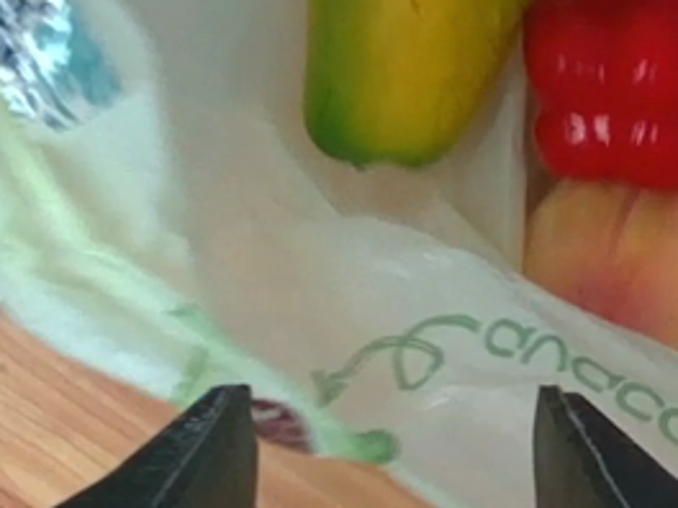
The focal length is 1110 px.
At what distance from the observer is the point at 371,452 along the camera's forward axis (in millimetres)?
215

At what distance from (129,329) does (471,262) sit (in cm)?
7.7

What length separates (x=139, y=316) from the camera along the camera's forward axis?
220mm

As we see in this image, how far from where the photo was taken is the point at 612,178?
0.987 ft

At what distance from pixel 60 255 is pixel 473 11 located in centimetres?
12.9

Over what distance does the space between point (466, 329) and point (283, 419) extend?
4.6 centimetres

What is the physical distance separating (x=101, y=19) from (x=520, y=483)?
0.12 m

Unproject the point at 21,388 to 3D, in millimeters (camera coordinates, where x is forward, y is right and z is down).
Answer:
(398, -112, 48)

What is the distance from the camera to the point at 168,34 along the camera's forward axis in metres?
0.23

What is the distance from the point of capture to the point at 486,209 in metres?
0.32

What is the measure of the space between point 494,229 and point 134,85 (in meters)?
0.13

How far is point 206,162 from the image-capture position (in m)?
0.24

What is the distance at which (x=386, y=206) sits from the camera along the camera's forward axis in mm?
298

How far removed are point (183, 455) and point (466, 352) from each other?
12.1cm

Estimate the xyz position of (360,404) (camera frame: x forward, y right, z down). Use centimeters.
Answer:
(22.1, 0.5, 3.0)

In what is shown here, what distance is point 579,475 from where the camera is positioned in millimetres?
111

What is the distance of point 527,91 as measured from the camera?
314 millimetres

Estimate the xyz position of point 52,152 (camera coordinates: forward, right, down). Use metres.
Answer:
(0.216, -0.054, -0.019)
